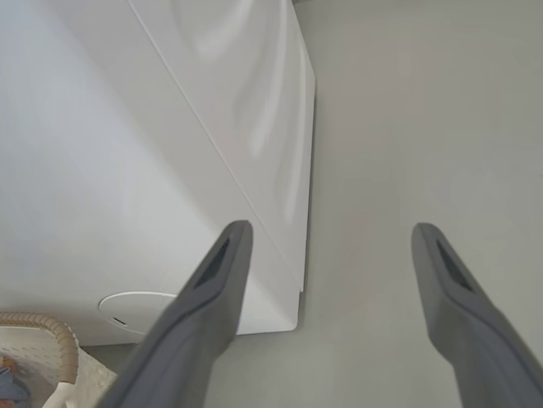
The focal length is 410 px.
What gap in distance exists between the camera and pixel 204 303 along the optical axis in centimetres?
8.2

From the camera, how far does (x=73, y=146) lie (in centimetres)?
20.8

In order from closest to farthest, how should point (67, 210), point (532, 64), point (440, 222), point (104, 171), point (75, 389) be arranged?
point (104, 171) → point (67, 210) → point (75, 389) → point (440, 222) → point (532, 64)

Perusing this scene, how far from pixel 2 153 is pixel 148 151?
7.6 centimetres

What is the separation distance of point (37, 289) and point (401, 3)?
2.384ft

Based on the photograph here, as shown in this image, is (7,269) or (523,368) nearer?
(523,368)

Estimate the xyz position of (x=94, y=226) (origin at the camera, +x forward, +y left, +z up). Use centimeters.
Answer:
(26.5, 10.8, -1.3)

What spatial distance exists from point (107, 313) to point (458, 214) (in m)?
0.351

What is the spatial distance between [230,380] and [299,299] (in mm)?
98

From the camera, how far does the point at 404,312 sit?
1.242 feet

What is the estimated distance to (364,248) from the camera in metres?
0.436

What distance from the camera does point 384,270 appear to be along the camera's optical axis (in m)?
0.413

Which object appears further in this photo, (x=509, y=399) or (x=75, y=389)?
(x=75, y=389)

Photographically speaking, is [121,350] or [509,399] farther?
[121,350]

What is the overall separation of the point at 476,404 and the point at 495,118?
499mm

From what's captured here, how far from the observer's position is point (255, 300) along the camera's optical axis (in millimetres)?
334

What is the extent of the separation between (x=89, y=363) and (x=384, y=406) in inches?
9.21

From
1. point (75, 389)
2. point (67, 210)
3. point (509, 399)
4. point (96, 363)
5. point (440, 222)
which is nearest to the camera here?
point (509, 399)

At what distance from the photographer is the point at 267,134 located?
37.6 centimetres

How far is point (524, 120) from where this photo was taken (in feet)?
1.513

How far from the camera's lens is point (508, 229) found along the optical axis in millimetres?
388

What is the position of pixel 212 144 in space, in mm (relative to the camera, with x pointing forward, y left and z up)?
(267, 38, 38)

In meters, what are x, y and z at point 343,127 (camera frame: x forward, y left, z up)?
(0.565, -0.102, 0.107)
